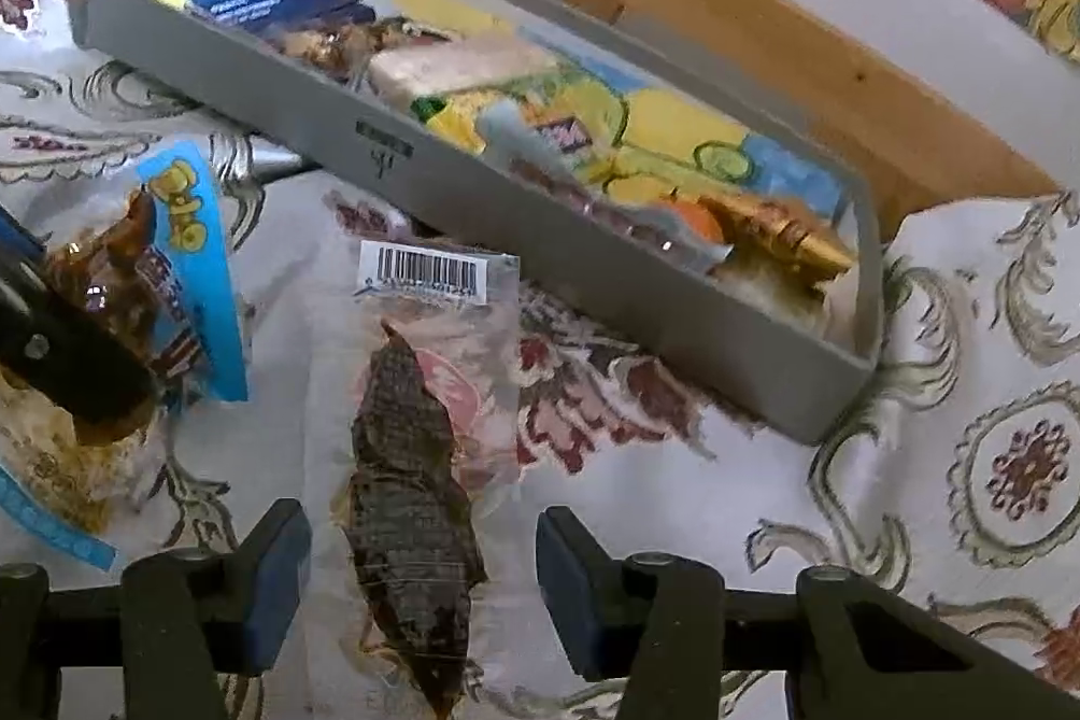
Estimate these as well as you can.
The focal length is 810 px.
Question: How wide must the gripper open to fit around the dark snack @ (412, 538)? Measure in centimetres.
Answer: 2.2 centimetres

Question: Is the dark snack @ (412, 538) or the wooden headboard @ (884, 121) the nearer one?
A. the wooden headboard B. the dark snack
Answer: B. the dark snack

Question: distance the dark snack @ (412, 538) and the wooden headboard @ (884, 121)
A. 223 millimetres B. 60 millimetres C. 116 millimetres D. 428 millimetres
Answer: D. 428 millimetres

